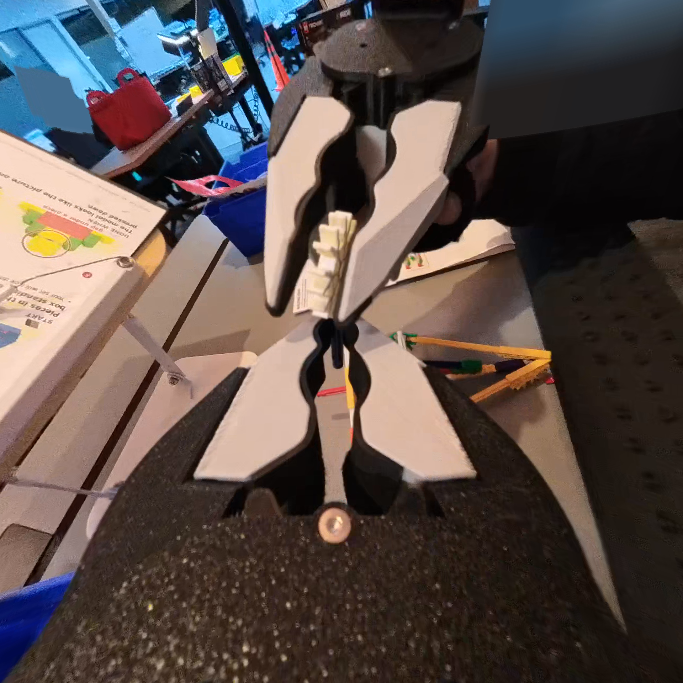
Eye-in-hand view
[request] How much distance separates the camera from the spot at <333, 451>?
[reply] About 274 mm
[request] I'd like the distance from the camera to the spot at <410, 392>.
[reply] About 85 mm
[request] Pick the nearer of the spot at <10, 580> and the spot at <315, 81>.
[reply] The spot at <315, 81>
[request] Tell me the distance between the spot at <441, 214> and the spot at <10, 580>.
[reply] About 550 mm
